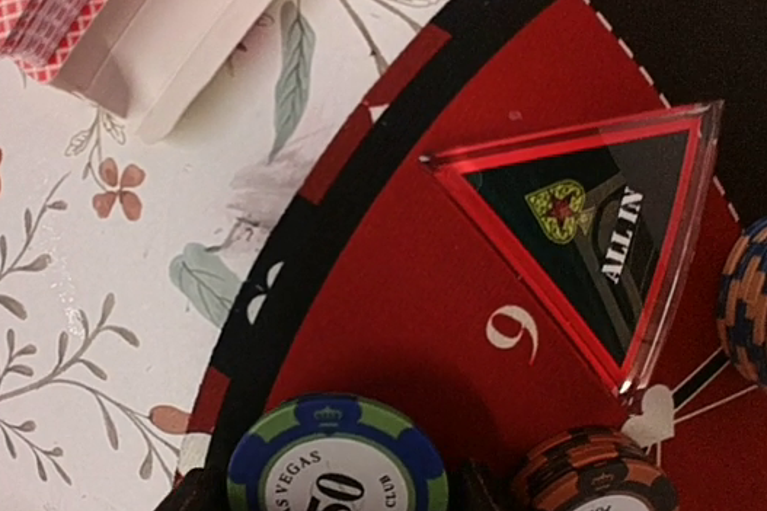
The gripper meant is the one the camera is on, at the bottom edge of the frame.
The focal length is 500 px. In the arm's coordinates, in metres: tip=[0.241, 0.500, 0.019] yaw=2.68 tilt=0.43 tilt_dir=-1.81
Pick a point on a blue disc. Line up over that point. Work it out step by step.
Blue disc: at (335, 479)
Spot straight below the gripper: (336, 489)
Gap right in the image ≈ 0.001 m
Gap up in the image ≈ 0.011 m
Image right, in the arm's axes = (cos(yaw), sin(yaw)) = (cos(2.68), sin(2.68)) = (-0.895, 0.445)
Image up, in the arm's axes = (-sin(yaw), cos(yaw)) = (-0.445, -0.895)
Move = gap right × image right + gap up × image up = 0.001 × (-0.895, 0.445) + 0.011 × (-0.445, -0.895) = (-0.006, -0.009) m
New position = tip + move = (0.241, 0.500) + (-0.006, -0.009) = (0.235, 0.491) m
Distance to move = √((-0.006)² + (-0.009)²) = 0.011 m
Lined up already (within 0.02 m)? 0.011 < 0.02, so yes
